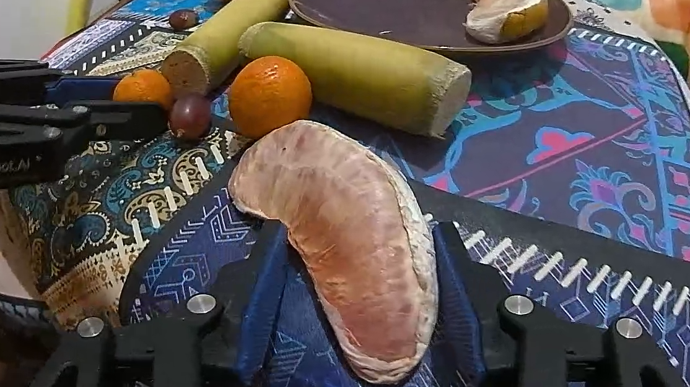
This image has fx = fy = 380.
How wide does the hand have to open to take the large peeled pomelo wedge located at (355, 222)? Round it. 4cm
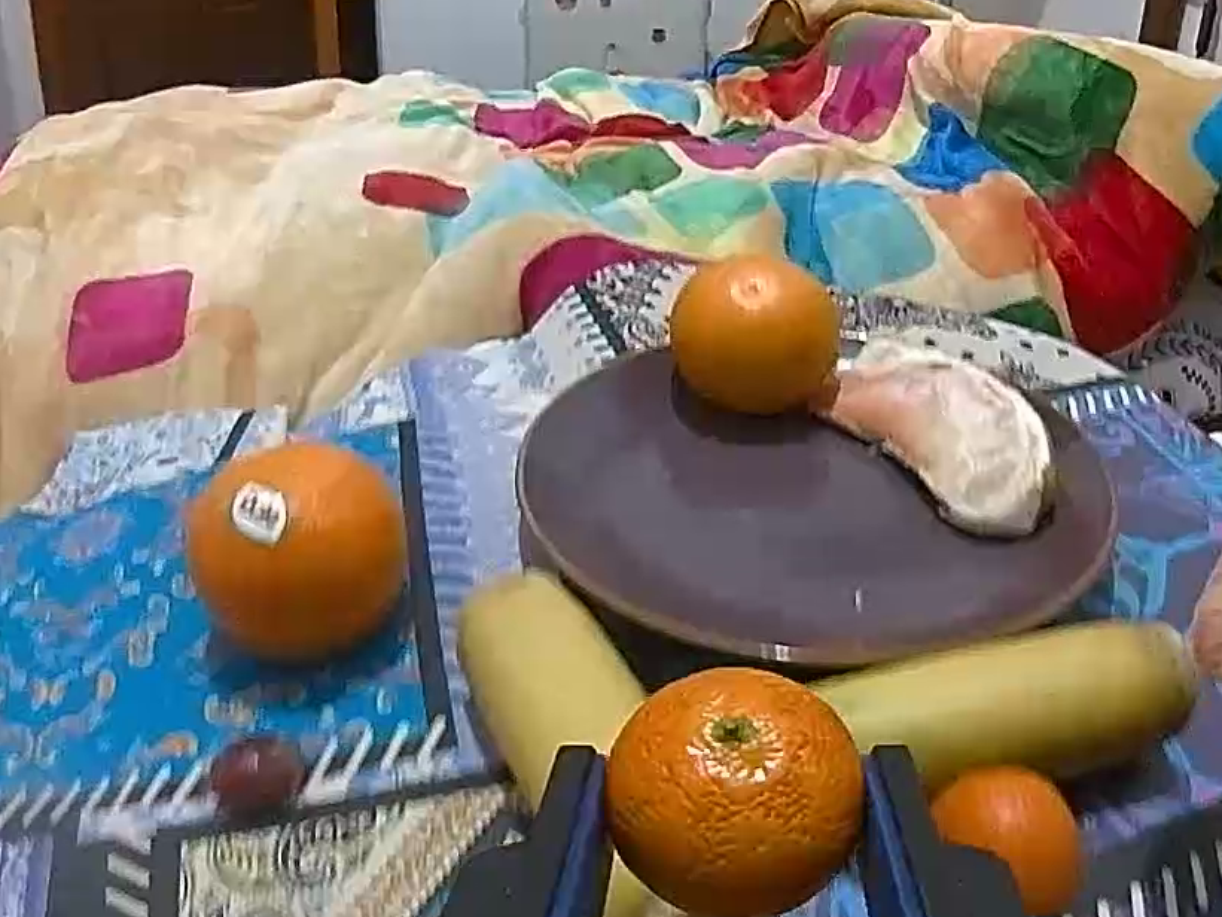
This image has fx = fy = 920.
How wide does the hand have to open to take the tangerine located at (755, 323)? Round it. 6cm
